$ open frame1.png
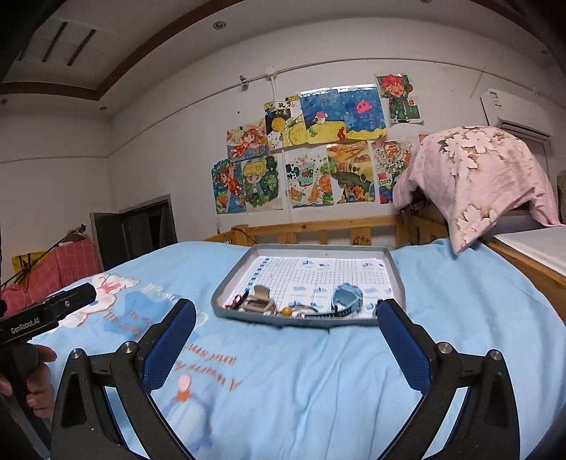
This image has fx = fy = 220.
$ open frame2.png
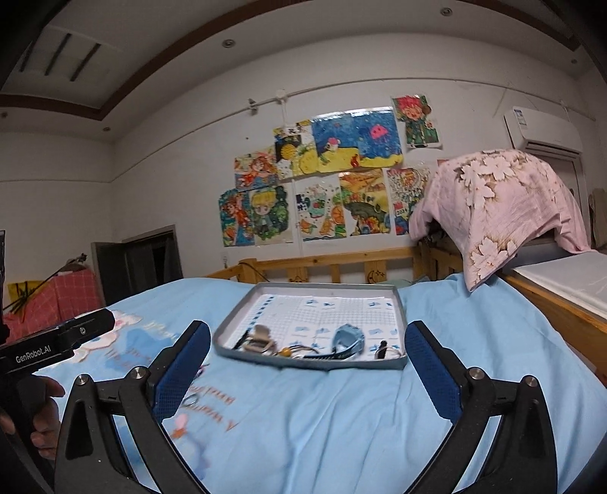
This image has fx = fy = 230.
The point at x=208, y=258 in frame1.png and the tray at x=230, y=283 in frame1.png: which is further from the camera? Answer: The point at x=208, y=258 in frame1.png.
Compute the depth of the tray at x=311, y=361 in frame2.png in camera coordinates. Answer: 325 mm.
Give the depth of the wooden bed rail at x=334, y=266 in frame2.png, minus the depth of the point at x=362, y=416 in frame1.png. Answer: 1122 mm.
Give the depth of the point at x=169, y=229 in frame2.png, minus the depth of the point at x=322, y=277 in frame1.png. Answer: 1179 mm.
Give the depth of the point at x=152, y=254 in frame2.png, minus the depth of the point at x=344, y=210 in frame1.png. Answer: 593 mm.
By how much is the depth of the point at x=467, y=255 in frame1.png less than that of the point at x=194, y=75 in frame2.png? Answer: 953 mm.
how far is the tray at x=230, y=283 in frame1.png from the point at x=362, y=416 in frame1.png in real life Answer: 366 mm.
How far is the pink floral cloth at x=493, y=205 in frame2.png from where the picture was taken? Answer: 401 mm.
